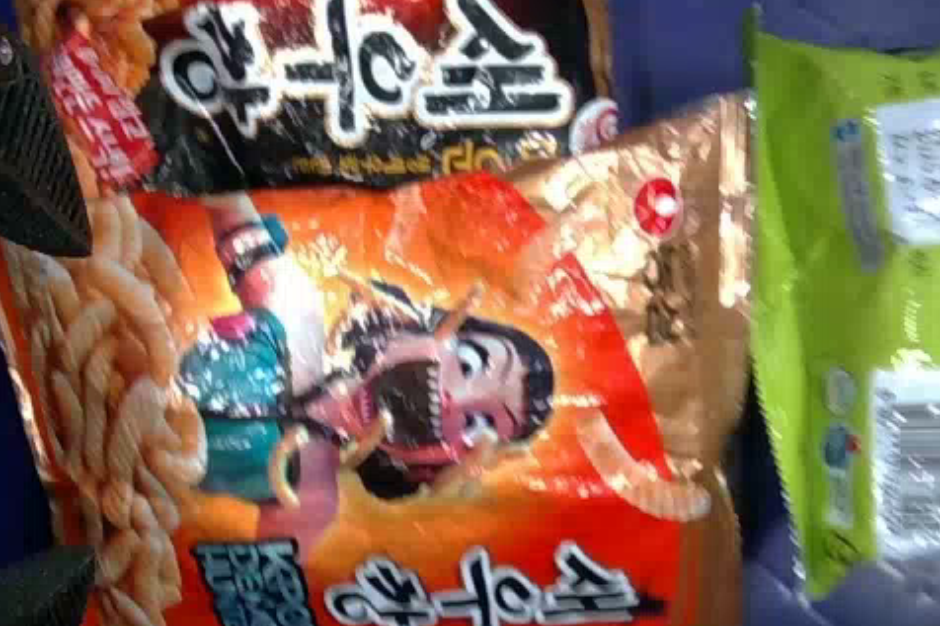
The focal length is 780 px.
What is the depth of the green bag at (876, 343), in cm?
21.5
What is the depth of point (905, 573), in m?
0.243
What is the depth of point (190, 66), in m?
0.245
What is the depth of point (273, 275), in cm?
21.3
